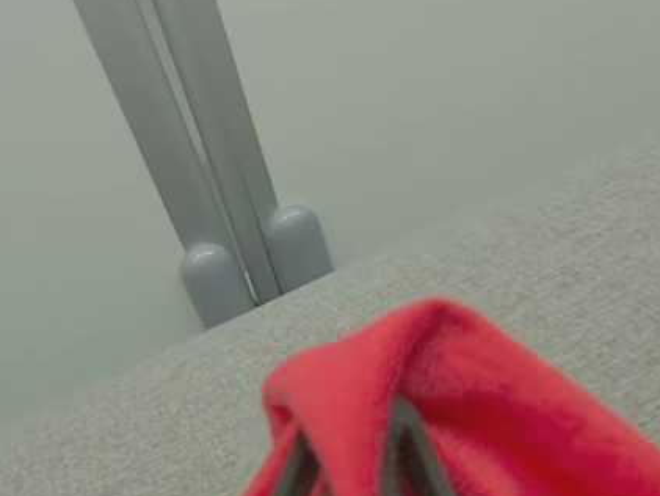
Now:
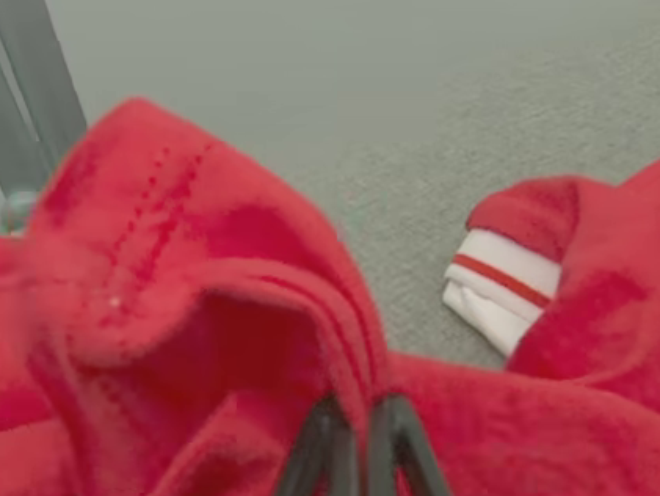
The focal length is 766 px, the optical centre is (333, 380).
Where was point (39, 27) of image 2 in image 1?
[216, 59]
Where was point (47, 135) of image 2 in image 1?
[223, 175]
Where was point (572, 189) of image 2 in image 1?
out of view
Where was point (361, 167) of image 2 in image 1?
out of view
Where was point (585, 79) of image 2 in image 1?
out of view
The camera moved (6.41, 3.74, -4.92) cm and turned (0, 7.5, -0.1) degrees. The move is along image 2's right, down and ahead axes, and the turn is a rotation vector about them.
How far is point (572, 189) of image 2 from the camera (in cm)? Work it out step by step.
Same point in image 1: out of view, so can't triangulate
Depth by eye ≈ 19.8 cm
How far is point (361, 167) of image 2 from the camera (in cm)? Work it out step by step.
Same point in image 1: out of view, so can't triangulate
Depth by eye ≈ 29.1 cm
